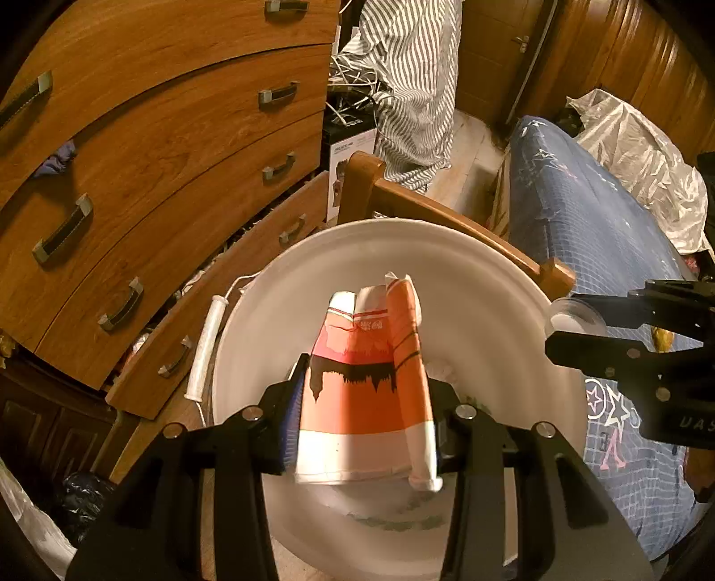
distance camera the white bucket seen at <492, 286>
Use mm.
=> 198 millimeters
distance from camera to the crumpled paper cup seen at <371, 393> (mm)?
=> 90 millimeters
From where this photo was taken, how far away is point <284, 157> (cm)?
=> 52.7 centimeters
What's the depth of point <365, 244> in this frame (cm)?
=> 19.8 centimeters
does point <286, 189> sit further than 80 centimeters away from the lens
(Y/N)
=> N
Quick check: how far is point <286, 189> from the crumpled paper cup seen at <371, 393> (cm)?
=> 62.2 centimeters
